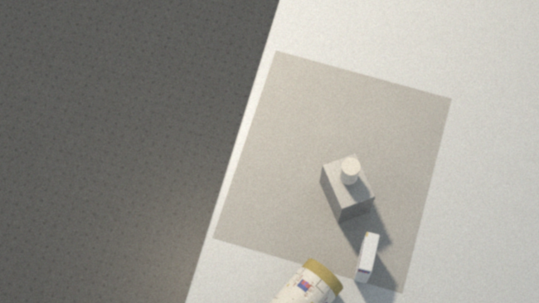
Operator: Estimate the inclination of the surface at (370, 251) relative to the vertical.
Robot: 90 deg
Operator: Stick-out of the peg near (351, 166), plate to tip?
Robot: 1.3 inches
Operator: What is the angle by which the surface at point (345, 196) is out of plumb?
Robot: 90 deg
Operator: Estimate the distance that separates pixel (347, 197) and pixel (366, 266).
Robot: 3.5 inches
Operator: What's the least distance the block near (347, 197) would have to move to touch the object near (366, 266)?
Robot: 1.5 inches
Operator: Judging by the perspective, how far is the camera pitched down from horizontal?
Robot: 68 deg
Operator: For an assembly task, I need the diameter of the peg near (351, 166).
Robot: 0.9 inches
